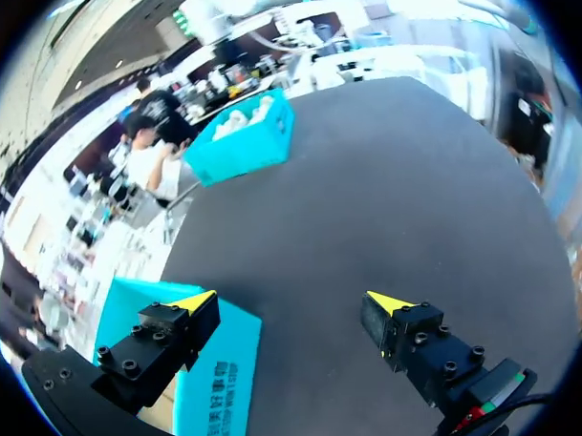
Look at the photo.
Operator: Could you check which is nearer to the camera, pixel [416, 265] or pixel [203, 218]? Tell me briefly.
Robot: Between pixel [416, 265] and pixel [203, 218], the lens is nearest to pixel [416, 265].
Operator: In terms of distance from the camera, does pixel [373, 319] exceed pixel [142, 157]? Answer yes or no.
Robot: No
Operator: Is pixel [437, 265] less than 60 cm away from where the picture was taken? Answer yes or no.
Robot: Yes
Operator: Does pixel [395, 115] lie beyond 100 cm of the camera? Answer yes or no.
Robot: No
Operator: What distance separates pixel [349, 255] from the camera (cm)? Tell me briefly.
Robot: The camera sees pixel [349, 255] at a depth of 31.1 cm.
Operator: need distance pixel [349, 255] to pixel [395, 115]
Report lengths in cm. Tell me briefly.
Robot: From pixel [349, 255] to pixel [395, 115] it is 49.6 cm.
